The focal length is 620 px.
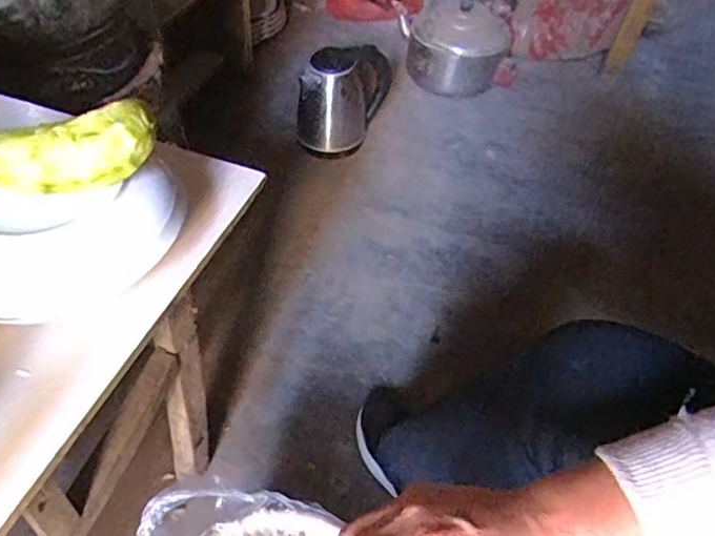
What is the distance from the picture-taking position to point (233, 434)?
93.4 cm

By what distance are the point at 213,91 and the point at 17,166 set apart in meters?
1.05

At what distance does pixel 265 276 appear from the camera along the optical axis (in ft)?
3.79

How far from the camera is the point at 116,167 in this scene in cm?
41.1

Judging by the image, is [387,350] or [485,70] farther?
[485,70]

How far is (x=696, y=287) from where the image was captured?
127.4 centimetres

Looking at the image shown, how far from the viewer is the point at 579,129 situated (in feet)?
5.36

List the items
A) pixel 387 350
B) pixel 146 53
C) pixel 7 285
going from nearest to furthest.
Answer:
pixel 7 285 → pixel 146 53 → pixel 387 350

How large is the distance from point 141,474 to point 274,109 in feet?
3.22

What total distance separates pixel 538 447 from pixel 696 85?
163.1 cm

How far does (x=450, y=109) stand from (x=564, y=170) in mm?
308

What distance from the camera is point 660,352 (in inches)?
19.37

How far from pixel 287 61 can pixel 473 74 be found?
0.47 meters

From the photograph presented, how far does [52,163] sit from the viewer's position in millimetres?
390

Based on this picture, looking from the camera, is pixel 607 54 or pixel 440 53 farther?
pixel 607 54

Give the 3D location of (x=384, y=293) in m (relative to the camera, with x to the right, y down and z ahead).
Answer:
(0.049, 0.048, 1.157)

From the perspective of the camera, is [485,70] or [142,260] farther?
[485,70]

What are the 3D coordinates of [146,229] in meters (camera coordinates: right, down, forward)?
(-0.150, -0.027, 0.430)

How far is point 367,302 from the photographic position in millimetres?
1136

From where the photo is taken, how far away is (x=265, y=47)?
155.9 cm

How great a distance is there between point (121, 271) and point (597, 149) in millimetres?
1431

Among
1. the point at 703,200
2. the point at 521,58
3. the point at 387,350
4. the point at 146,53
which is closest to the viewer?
the point at 146,53

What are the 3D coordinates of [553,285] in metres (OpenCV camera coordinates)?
(0.378, 0.034, 1.229)
